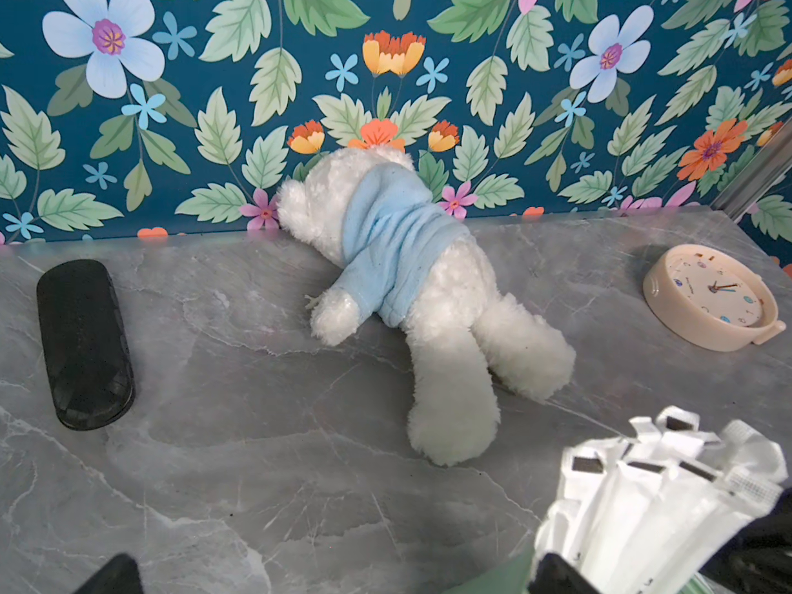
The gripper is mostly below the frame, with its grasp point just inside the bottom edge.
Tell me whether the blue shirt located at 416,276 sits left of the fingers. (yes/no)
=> No
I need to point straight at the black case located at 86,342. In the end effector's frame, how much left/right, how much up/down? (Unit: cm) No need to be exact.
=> Left 21 cm, then down 8 cm
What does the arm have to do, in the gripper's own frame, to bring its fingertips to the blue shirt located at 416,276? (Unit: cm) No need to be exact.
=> Right 6 cm, then down 4 cm, then forward 28 cm
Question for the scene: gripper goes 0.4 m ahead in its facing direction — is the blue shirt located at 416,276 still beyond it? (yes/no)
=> No
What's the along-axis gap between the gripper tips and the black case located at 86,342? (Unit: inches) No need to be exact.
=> 10 in
